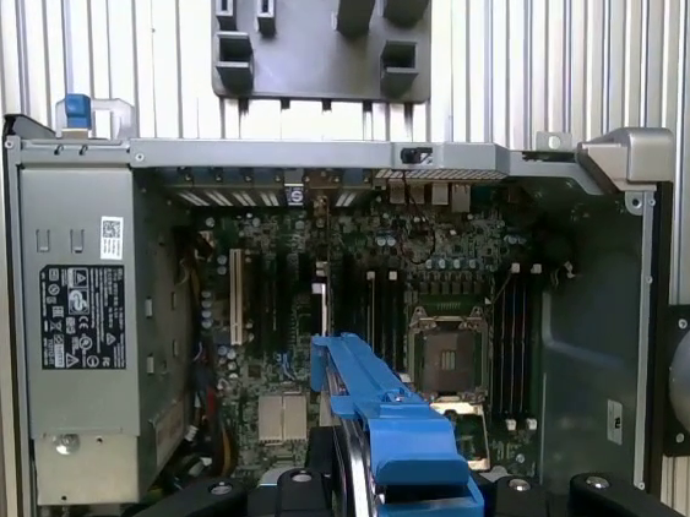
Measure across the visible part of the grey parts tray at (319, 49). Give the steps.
True size ≈ 20.2 cm
Edges: (212, 51), (429, 51)
Size in the image = 429 - 212 = 217 px
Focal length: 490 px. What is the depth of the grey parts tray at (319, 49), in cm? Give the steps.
Distance from the camera = focal length · true size / size in the image = 490 · 20.2 / 217 = 45.6 cm
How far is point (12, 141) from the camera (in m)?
0.281
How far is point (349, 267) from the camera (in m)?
0.448
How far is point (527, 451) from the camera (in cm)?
47.4
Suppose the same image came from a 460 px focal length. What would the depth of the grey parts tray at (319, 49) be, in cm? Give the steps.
Distance from the camera = focal length · true size / size in the image = 460 · 20.2 / 217 = 42.8 cm
